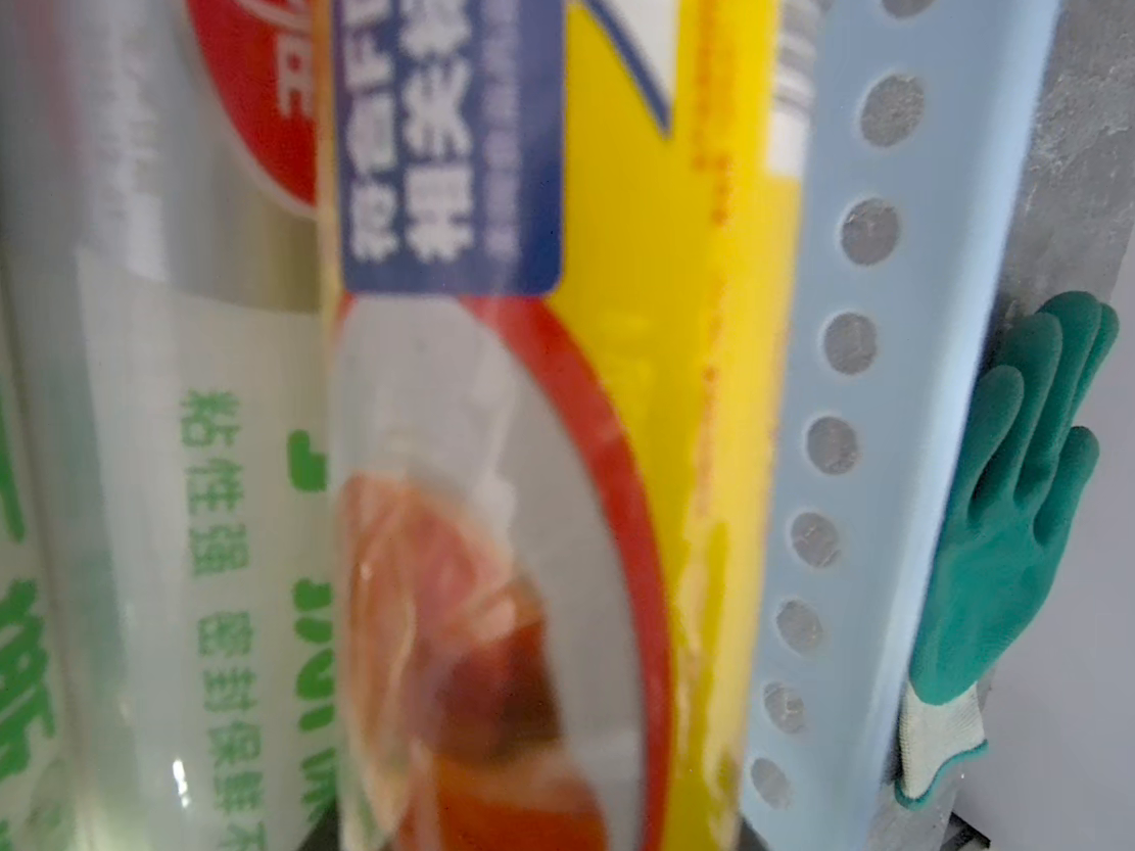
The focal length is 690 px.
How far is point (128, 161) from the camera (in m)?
0.067
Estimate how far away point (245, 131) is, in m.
0.068
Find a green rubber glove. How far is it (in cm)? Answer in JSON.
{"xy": [1011, 511], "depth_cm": 28.1}
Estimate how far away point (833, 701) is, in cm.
10.7
